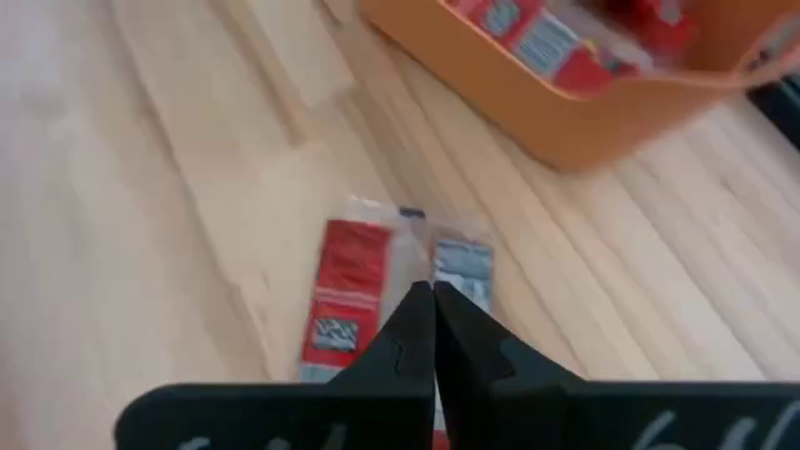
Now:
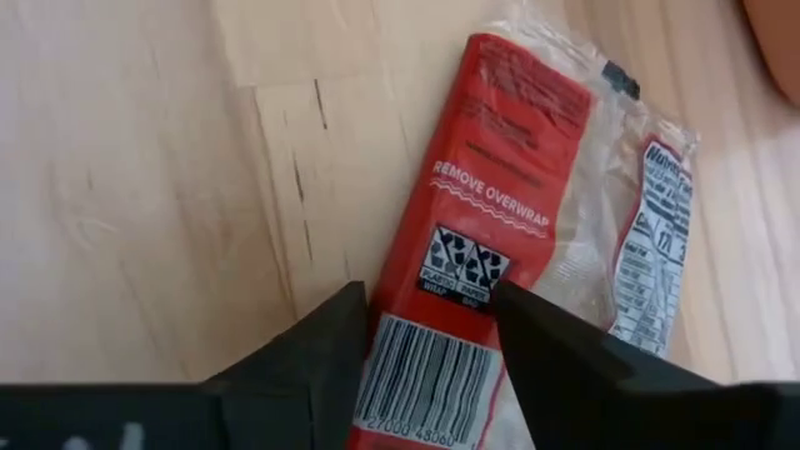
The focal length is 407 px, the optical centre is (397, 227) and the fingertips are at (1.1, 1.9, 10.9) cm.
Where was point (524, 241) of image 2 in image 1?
[364, 313]
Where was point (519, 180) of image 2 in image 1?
[357, 284]
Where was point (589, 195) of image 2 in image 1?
[399, 280]
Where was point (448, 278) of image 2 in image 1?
[329, 340]
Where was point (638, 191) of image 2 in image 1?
[432, 266]
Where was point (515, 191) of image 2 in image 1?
[356, 290]
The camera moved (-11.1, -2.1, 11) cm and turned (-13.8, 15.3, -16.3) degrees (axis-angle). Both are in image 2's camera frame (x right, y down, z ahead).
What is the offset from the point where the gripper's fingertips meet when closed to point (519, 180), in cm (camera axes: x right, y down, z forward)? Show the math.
In image 1: (357, 284)
Lens distortion: small
Corrected for the turn = (357, 284) rotated by (13.8, -15.3, 16.3) degrees = (241, 156)
Disparity in x = 241 − 519 = -278 px
Pixels from centre = 241 − 397 = -156 px
Depth = (focal length × move right − pixels from centre × move ahead) ÷ disparity = (407 × (-11.1) − (-156) × 11) ÷ (-278) = (-4517.7 − (-1716)) ÷ (-278) = -2801.7 ÷ (-278) = 10.1 cm
Right of the camera = (x − centre x) × depth ÷ focal length = (519 − 397) × 10.1 ÷ 407 = 3.0 cm
Down from the camera = (y − centre y) × depth ÷ focal length = (180 − 227) × 10.1 ÷ 407 = -1.2 cm
Offset = (right, down, depth) − fingertips = (3.0, -1.2, 10.1) − (1.1, 1.9, 10.9) = (1.9, -3.1, -0.8) cm
Between the fingers? no
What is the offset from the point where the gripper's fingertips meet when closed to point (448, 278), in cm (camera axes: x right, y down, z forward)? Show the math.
In image 1: (329, 340)
Lens distortion: small
Corrected for the turn = (329, 340) rotated by (13.8, -15.3, 16.3) degrees = (197, 205)
Disparity in x = 197 − 448 = -251 px
Pixels from centre = 197 − 397 = -200 px
Depth = (focal length × move right − pixels from centre × move ahead) ÷ disparity = (407 × (-11.1) − (-200) × 11) ÷ (-251) = (-4517.7 − (-2200)) ÷ (-251) = -2317.7 ÷ (-251) = 9.2 cm
Right of the camera = (x − centre x) × depth ÷ focal length = (448 − 397) × 9.2 ÷ 407 = 1.2 cm
Down from the camera = (y − centre y) × depth ÷ focal length = (278 − 227) × 9.2 ÷ 407 = 1.2 cm
Offset = (right, down, depth) − fingertips = (1.2, 1.2, 9.2) − (1.1, 1.9, 10.9) = (0.1, -0.7, -1.7) cm
Between the fingers? maybe
